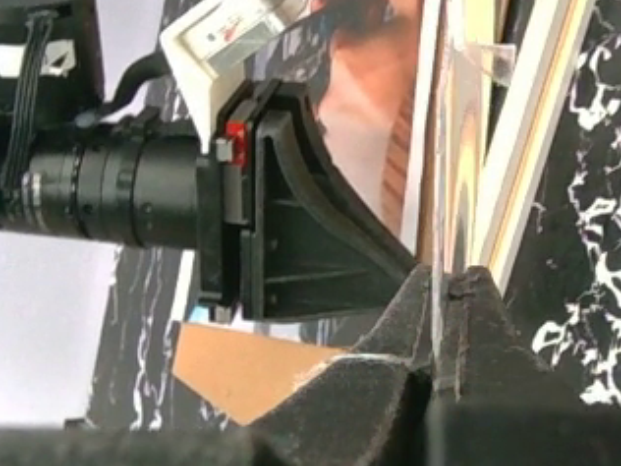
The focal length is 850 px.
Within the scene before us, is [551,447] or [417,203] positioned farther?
[417,203]

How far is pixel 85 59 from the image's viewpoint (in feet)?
1.282

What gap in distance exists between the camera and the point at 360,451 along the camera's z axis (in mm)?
71

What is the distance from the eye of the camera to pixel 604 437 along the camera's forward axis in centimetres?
3.3

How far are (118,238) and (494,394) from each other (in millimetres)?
339

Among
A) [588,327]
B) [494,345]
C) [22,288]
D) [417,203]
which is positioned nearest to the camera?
[494,345]

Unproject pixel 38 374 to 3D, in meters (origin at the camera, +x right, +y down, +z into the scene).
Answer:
(-0.248, 0.132, 0.881)

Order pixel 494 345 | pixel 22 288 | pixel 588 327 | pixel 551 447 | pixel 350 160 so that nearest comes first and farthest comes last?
pixel 551 447 < pixel 494 345 < pixel 588 327 < pixel 350 160 < pixel 22 288

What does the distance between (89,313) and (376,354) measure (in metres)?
0.823

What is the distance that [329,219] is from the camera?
1.269 ft

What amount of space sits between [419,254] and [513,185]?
80 mm

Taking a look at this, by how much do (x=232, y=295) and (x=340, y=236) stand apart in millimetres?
56

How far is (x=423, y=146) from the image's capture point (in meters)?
0.478

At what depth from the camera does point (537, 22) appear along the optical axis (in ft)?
1.292

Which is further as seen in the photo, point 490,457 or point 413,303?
point 413,303

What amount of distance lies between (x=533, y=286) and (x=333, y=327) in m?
0.166

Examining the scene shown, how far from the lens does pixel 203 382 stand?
0.676m

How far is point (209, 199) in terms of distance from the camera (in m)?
0.381

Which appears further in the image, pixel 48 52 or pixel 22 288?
pixel 22 288

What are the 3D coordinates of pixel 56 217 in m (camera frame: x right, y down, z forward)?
(-0.108, -0.008, 0.404)

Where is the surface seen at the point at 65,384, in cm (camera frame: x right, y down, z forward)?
(-22.7, 14.4, 89.4)

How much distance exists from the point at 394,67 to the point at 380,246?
0.510 feet

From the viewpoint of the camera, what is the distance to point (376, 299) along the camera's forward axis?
0.413 metres
